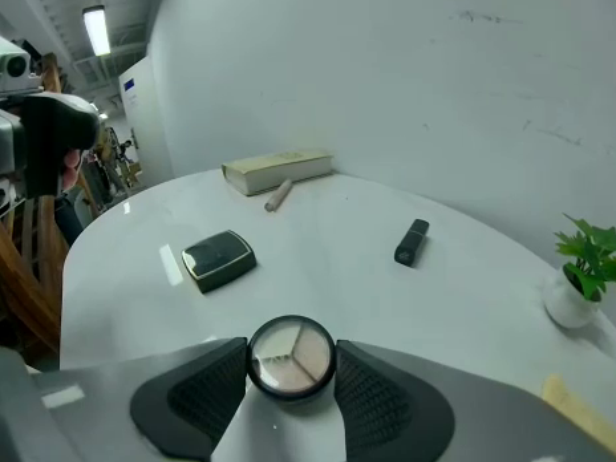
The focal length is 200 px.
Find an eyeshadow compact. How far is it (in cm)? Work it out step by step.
Position in the image: (222, 256)
Endpoints: (189, 274), (248, 244)
Apparent size = sqrt((248 - 189)**2 + (274 - 244)**2) = 66 px
Real size ~ 6.6 cm
Distance = focal length * real size / apparent size = 200 * 6.6 / 66 = 20.0 cm
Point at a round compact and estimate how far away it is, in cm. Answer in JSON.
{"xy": [292, 353], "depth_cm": 10.1}
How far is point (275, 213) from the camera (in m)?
0.310
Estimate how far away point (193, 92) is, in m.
0.955
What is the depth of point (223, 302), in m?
0.172
